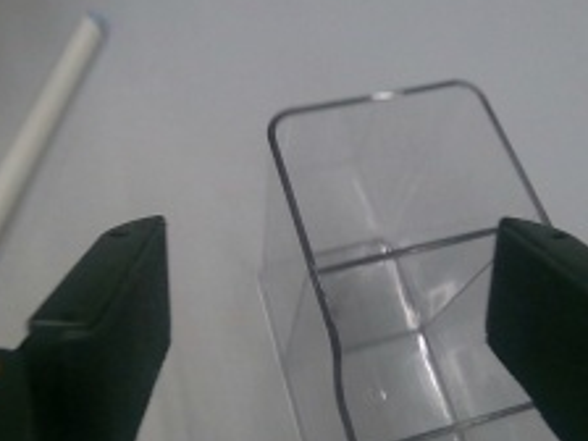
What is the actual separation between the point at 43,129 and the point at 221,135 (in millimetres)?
81

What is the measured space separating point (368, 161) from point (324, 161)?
0.054ft

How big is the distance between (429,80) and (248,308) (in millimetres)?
156

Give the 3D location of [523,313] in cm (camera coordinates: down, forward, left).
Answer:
(1.4, 8.8, -3.5)

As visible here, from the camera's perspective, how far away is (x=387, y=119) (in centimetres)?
16.3

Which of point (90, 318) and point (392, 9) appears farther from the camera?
point (392, 9)

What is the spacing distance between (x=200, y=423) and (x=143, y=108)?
14.9cm

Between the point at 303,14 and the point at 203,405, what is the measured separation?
0.695 ft

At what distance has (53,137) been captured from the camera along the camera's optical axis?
26.0cm

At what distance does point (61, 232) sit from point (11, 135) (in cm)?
5.8

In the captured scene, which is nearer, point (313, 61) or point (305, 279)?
point (305, 279)

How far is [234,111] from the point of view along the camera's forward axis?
0.912ft

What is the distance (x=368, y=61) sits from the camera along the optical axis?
30.2 centimetres

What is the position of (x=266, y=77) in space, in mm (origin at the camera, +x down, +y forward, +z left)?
(-73, 290, 14)

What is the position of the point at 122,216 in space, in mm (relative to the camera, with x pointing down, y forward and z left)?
(-2, 245, 75)

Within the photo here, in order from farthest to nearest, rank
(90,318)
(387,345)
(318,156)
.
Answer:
(387,345), (318,156), (90,318)

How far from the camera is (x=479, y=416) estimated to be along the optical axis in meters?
0.22

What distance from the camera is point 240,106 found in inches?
11.00

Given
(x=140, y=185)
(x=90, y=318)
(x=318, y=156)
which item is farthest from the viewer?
(x=140, y=185)

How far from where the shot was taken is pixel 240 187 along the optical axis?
10.19 inches

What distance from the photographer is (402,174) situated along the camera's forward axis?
19.1 centimetres

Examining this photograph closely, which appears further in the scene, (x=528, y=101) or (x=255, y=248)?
(x=528, y=101)

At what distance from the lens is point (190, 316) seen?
9.01 inches
